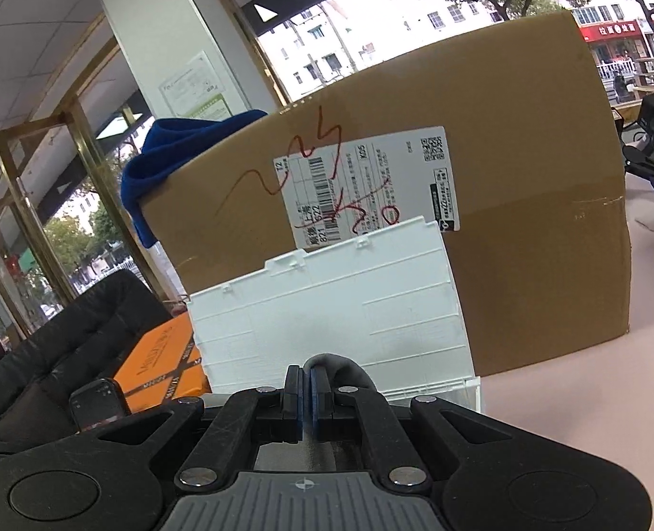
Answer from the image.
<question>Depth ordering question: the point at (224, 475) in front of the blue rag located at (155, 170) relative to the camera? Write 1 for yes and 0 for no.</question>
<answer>1</answer>
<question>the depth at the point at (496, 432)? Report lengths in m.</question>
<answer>The camera is 0.072 m from the point at (496, 432).</answer>
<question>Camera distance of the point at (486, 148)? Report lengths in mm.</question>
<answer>About 216 mm.</answer>
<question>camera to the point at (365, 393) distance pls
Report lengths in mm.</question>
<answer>Close to 98 mm.</answer>
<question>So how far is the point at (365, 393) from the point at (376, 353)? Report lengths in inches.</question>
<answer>That's roughly 4.8 in.</answer>
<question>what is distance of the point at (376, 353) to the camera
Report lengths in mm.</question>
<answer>216 mm from the camera.</answer>
